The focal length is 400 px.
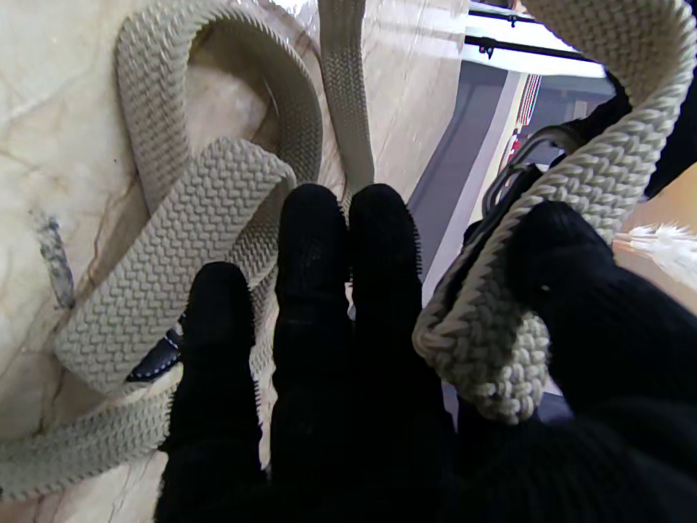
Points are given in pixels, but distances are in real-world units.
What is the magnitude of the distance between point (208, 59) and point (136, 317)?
13.2cm

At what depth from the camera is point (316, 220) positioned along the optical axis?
0.377ft

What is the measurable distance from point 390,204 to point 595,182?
0.055 meters

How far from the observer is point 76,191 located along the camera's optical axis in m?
0.169

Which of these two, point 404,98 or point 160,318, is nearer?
point 160,318

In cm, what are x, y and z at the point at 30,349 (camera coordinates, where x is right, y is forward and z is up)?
(-12.5, 17.0, -3.5)

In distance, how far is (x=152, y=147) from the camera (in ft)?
0.582

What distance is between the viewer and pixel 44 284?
0.168 meters

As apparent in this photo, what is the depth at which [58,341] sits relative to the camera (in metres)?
0.171

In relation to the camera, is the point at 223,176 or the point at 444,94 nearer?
the point at 223,176

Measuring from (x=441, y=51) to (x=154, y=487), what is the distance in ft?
2.369

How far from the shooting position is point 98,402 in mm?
207

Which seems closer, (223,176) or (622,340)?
(622,340)

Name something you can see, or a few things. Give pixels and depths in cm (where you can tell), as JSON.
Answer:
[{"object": "webbing", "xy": [506, 306], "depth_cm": 8.9}, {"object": "metal buckle ring", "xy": [513, 166]}]

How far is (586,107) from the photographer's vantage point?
0.851 m

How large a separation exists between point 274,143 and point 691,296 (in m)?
0.569

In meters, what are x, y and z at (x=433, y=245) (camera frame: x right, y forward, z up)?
(0.137, 0.626, 0.026)

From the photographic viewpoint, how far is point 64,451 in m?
0.178
